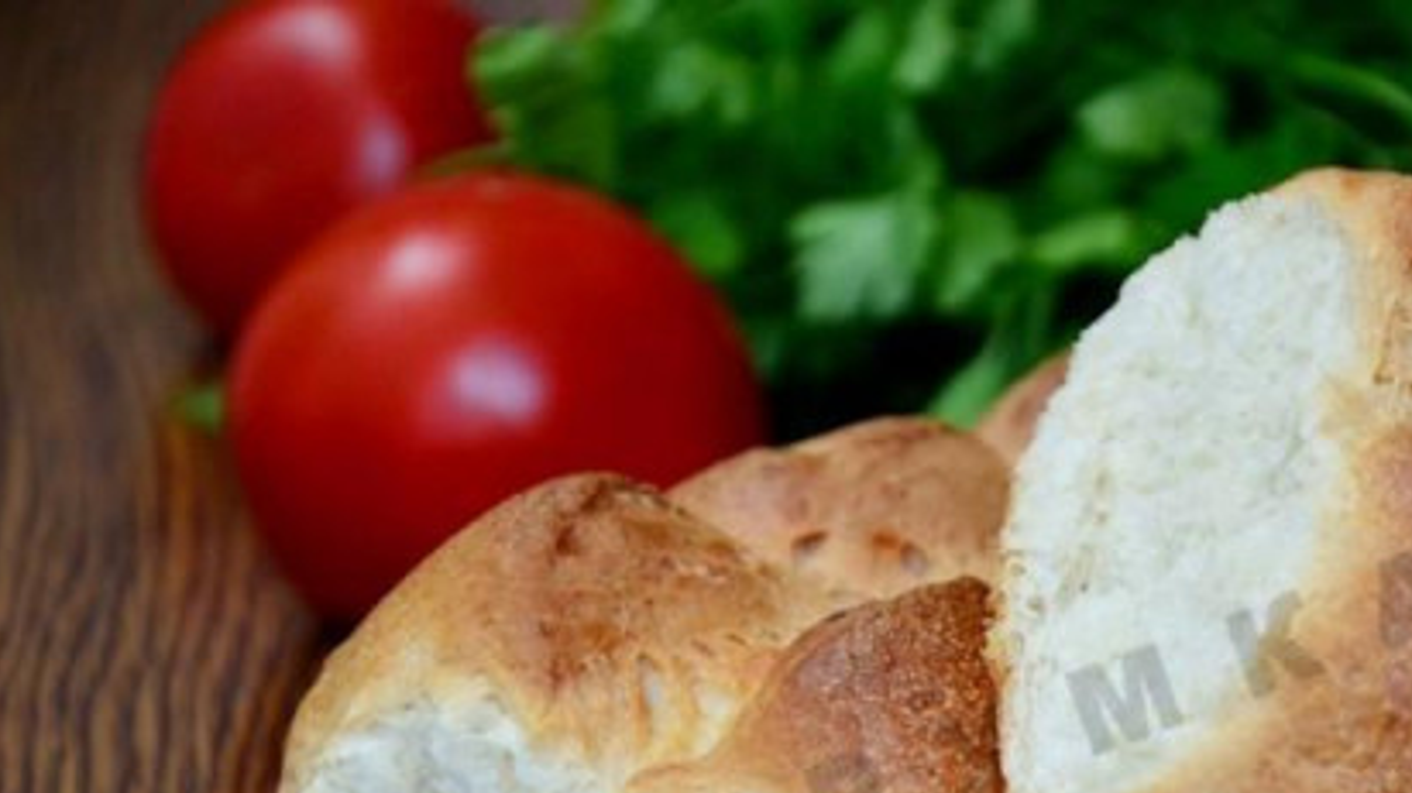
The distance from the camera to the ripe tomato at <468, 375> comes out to 0.736 meters.
